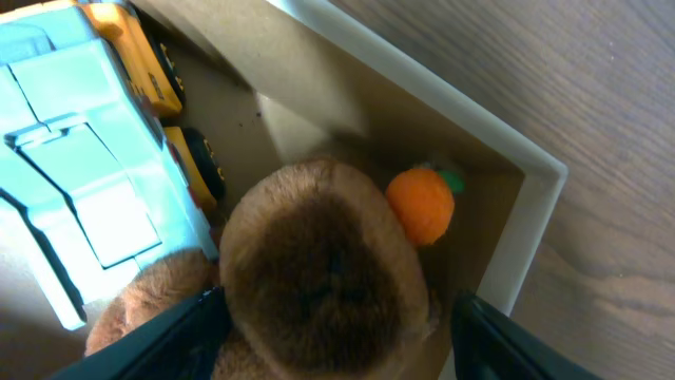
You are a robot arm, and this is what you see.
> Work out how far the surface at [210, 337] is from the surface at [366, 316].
Approx. 3.9cm.
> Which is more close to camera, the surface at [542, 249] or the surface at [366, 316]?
The surface at [366, 316].
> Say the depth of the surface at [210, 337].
Approx. 8.5cm.
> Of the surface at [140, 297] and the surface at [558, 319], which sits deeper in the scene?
The surface at [558, 319].
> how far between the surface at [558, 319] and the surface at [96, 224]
Approx. 26.6cm.
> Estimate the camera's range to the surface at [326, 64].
Approx. 9.9cm.
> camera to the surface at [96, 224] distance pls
Approx. 10.1cm.
